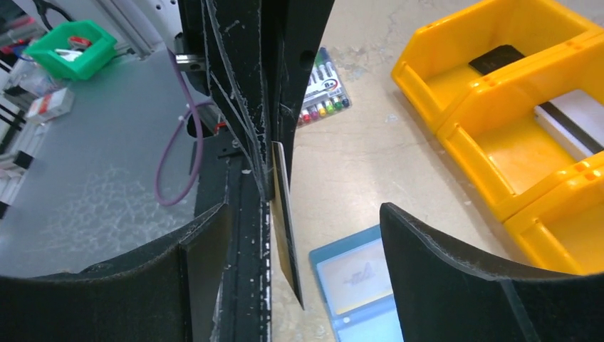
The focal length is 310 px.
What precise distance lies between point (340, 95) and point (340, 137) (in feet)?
0.22

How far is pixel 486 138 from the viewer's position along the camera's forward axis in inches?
14.20

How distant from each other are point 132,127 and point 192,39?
19.05 inches

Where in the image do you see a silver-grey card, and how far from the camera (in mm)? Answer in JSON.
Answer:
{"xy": [578, 117], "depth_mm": 327}

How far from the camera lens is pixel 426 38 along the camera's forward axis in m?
0.38

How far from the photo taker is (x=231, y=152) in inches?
18.17

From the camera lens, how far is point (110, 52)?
720mm

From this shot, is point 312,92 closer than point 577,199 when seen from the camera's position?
No

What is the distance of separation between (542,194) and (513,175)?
0.08 m

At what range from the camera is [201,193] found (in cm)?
44.0

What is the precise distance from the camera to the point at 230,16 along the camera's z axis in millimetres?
121

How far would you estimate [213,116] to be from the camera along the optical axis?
0.51 meters

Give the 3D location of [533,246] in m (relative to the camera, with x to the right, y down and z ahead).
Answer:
(0.193, 0.060, 0.262)

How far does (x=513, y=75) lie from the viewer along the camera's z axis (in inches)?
12.00

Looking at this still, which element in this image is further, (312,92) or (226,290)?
(312,92)

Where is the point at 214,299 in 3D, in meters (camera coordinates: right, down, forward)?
(-0.038, 0.050, 0.124)

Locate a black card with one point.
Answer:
(498, 60)

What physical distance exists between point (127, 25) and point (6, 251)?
485mm

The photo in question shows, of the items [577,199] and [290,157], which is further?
[577,199]
